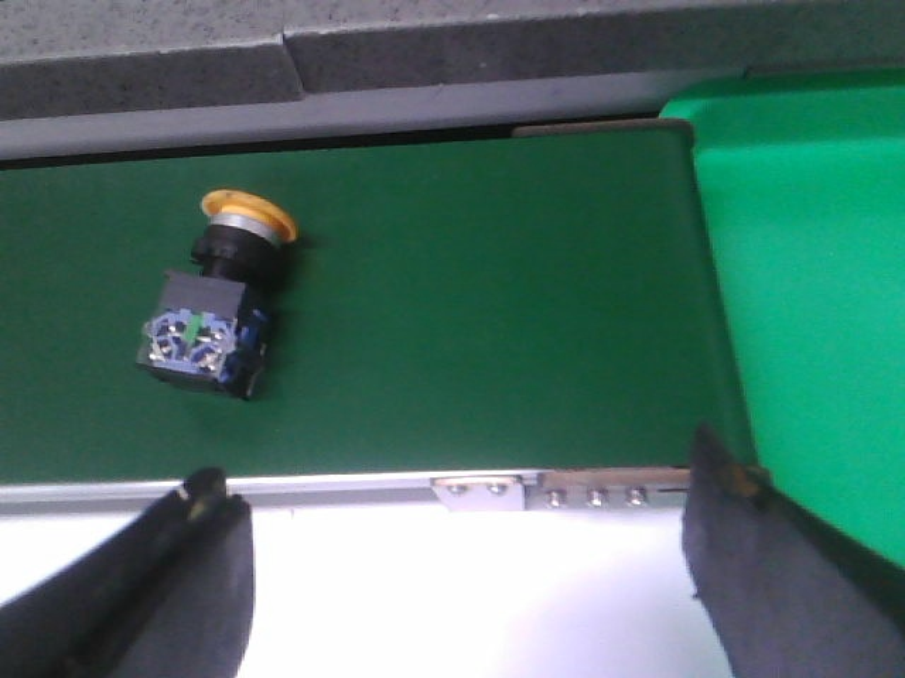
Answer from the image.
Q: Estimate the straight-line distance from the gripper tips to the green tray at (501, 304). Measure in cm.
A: ~16.8 cm
